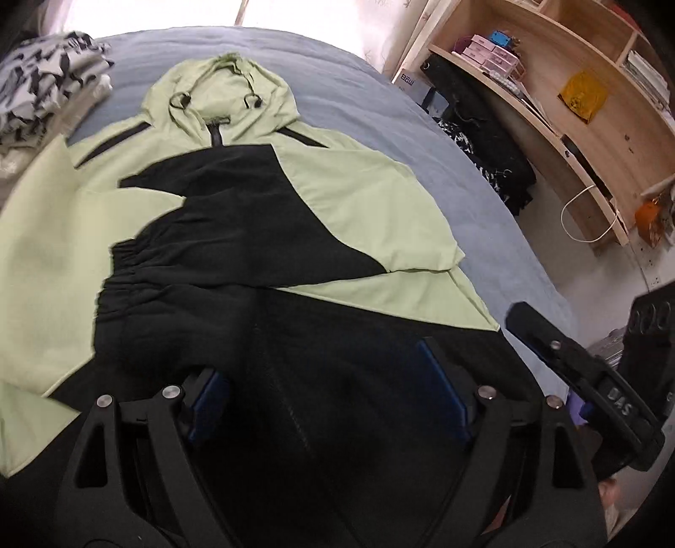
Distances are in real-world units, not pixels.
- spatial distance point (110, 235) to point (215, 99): 23.7 centimetres
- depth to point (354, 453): 13.6 centimetres
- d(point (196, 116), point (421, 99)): 135.8 centimetres
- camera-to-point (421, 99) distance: 116.7 centimetres
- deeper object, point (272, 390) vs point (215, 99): point (215, 99)
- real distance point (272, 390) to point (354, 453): 6.8 centimetres
